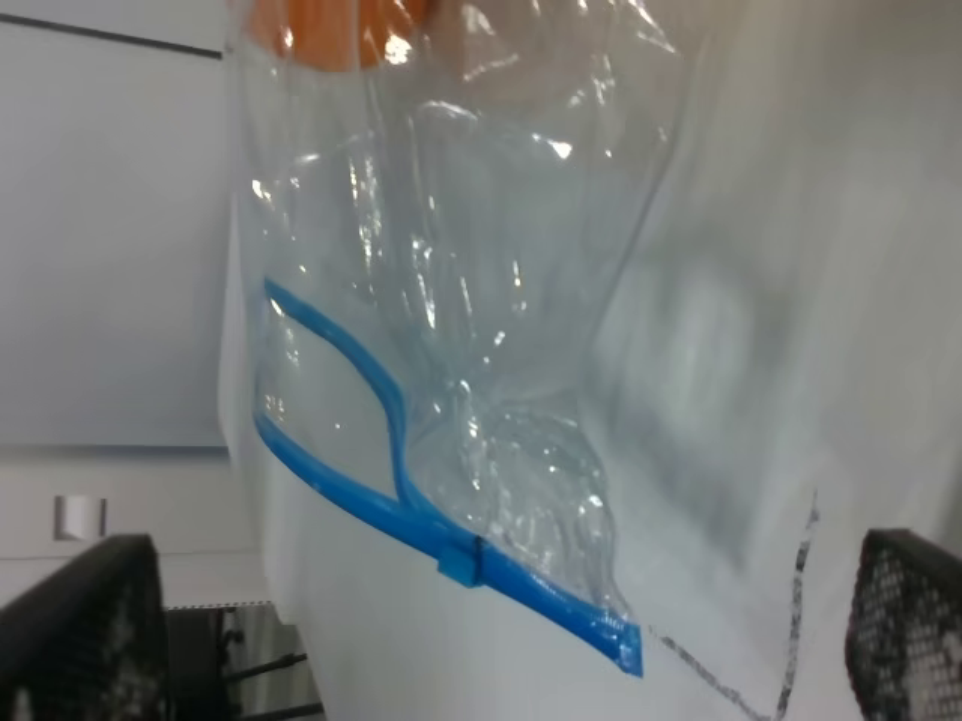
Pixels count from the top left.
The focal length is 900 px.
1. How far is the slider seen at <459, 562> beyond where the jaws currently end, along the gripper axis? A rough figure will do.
Something like 6 centimetres.
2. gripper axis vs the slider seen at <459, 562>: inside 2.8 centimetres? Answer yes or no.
No
